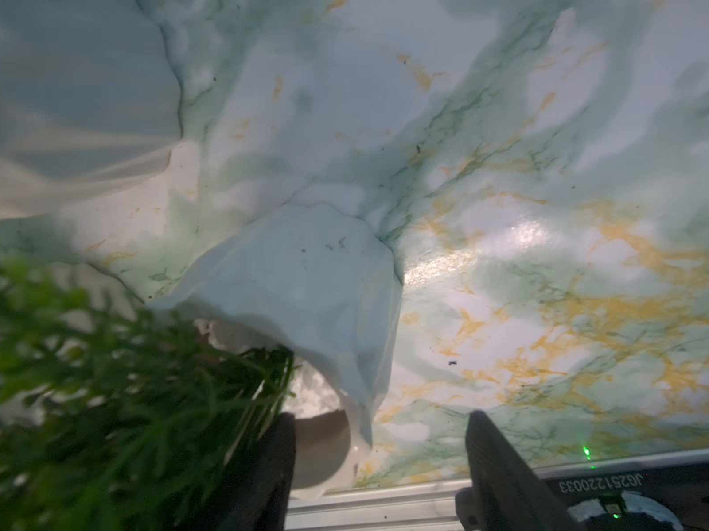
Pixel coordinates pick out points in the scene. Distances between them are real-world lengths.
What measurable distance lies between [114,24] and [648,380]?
0.931ft

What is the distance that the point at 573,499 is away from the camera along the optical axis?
7.36 inches

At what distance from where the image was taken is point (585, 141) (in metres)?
0.114

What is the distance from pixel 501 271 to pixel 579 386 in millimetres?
82

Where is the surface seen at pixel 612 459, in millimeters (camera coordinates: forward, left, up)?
(175, -158, -112)

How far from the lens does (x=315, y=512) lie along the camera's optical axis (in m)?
0.256

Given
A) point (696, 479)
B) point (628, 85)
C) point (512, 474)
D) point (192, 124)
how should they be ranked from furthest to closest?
point (696, 479) → point (192, 124) → point (628, 85) → point (512, 474)

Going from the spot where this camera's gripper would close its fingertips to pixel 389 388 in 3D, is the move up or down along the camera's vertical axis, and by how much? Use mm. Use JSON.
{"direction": "down", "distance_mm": 22}

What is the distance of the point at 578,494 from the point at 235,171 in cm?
27.3

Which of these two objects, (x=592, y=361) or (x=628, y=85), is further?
(x=592, y=361)

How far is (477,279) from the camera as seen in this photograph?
146 millimetres

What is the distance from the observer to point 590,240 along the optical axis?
0.420ft

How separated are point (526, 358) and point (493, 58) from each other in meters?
0.137

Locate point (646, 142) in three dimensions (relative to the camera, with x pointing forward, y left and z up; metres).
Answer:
(0.110, -0.116, 0.046)

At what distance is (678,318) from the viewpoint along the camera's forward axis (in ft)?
0.439

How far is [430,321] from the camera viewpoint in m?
0.161

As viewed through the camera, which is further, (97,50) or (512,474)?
(97,50)

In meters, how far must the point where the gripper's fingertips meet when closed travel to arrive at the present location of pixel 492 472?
0.036

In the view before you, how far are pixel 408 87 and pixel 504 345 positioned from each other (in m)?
0.129

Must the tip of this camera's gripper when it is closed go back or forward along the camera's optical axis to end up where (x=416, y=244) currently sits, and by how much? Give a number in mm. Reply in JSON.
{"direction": "forward", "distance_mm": 49}

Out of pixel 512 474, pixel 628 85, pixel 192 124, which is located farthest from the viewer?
pixel 192 124

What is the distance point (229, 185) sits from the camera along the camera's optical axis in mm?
152

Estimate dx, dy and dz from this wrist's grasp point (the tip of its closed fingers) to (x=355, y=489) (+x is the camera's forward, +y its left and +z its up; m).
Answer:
(0.138, 0.005, -0.113)

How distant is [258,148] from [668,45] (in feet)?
0.539

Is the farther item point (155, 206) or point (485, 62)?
point (155, 206)

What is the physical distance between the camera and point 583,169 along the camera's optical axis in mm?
118

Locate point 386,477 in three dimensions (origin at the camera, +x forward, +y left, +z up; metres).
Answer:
(0.221, -0.024, -0.146)
